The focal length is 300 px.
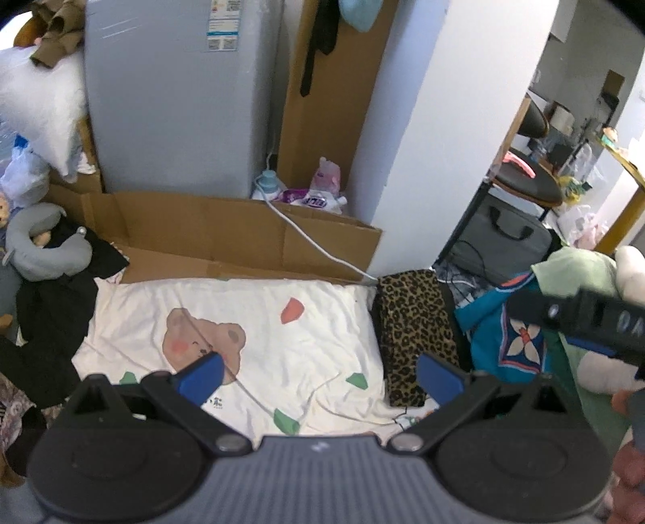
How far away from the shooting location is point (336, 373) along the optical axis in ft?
2.27

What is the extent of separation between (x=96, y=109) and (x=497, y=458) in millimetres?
902

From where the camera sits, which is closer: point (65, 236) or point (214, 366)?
point (214, 366)

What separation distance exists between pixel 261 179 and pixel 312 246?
0.24 m

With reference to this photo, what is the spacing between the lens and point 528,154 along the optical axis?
2203 millimetres

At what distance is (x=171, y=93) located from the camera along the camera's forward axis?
0.51 meters

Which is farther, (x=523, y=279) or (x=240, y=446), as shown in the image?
(x=523, y=279)

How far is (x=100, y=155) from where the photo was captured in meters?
0.60

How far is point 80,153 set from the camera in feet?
1.78

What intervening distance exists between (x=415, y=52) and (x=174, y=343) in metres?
0.86

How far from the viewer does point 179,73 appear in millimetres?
476

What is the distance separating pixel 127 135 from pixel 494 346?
109.9 centimetres

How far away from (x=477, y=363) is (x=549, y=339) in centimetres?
24.6

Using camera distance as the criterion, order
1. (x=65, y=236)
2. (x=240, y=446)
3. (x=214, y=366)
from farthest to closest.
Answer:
(x=65, y=236)
(x=214, y=366)
(x=240, y=446)

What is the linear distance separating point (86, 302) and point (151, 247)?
292 millimetres

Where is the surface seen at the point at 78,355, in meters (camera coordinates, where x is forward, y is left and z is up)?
(0.549, 0.603, -0.168)

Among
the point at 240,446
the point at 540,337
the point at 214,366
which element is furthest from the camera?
the point at 540,337

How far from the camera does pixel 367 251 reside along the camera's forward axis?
782 millimetres

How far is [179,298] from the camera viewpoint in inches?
28.76

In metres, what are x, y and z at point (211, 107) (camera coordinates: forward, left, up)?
(0.555, 0.247, 0.409)

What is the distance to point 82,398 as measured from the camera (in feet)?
0.22

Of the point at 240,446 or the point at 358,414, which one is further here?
the point at 358,414

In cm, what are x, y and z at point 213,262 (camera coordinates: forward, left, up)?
(84.4, 31.8, 7.5)
